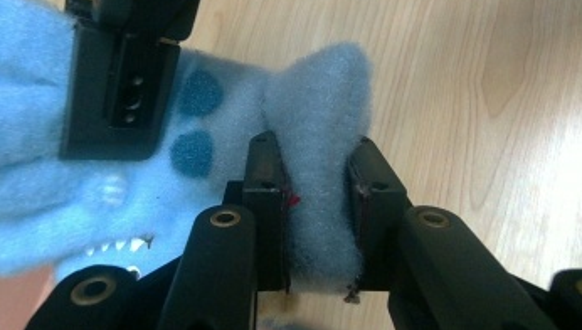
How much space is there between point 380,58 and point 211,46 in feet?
0.46

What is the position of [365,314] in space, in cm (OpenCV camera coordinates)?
(4.2, 8.4, 21.0)

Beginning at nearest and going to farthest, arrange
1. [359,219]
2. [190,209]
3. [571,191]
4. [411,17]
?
1. [359,219]
2. [190,209]
3. [571,191]
4. [411,17]

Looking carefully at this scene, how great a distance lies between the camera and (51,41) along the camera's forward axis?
8.6 centimetres

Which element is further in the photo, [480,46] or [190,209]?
[480,46]

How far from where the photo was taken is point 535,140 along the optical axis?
0.21 m

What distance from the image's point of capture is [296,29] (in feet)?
0.93

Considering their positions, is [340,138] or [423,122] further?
[423,122]

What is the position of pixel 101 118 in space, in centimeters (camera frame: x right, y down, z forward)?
(-5.0, -1.2, 9.4)

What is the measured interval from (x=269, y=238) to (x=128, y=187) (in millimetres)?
60

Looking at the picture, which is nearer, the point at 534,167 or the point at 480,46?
the point at 534,167

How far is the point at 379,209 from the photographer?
0.07 meters

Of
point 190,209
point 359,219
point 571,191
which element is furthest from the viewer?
point 571,191

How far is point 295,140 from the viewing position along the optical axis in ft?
0.29

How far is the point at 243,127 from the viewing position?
0.10 m

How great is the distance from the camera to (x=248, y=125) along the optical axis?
0.10 metres

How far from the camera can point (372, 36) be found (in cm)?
26.4

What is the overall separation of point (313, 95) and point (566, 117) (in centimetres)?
19.7

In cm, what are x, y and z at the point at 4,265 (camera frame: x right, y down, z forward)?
(-8.4, 2.9, 10.3)

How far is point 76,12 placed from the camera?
91mm

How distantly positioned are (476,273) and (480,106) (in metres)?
0.20

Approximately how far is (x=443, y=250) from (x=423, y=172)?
0.17 m

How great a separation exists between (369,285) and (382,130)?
0.18 meters
